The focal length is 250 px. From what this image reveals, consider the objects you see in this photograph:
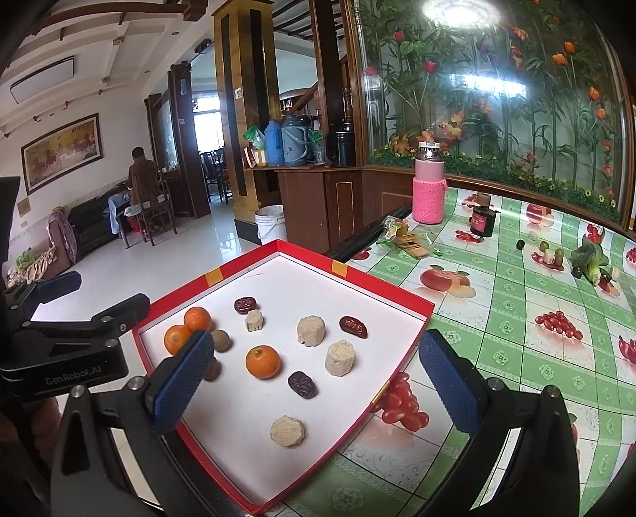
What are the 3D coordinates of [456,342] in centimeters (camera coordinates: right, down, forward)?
(15.6, 8.9, 22.7)

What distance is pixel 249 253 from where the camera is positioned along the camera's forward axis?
35.5 cm

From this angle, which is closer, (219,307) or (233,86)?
(219,307)

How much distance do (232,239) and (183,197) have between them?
5.413 feet

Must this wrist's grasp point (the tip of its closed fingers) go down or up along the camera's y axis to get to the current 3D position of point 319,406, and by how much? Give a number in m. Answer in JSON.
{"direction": "down", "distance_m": 0.084}

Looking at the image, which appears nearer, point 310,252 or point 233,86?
point 310,252

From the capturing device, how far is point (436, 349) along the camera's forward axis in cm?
8.6

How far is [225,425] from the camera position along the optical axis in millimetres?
161

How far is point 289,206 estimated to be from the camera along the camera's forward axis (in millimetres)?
1766

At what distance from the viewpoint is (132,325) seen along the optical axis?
117mm

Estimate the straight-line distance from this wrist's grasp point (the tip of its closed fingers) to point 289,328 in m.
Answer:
0.14

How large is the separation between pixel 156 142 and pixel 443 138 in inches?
184.99

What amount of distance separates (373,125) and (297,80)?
11.891 feet

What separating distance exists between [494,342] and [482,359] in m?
0.04

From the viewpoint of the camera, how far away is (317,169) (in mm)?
1458

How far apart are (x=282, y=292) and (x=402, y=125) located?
4.464ft

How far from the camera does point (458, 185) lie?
1089 mm

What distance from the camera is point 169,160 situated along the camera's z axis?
3518 millimetres

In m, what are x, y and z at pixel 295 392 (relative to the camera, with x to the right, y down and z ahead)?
(-0.017, 0.113, 0.192)

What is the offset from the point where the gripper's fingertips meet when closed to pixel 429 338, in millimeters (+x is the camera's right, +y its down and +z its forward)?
(48, -4, -36)

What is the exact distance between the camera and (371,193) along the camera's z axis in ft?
4.86

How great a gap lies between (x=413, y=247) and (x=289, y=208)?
4.806ft

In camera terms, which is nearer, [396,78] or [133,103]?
[396,78]

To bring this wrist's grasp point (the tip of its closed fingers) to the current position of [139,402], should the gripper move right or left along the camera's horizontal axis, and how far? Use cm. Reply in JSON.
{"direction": "left", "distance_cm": 5.5}

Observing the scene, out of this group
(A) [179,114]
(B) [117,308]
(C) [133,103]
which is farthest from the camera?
(C) [133,103]

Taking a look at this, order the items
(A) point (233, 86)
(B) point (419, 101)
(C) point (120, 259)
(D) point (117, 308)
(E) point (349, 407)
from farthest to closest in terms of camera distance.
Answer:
(C) point (120, 259) → (A) point (233, 86) → (B) point (419, 101) → (E) point (349, 407) → (D) point (117, 308)

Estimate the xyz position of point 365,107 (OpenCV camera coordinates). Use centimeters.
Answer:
(31.1, -95.7, 128.0)
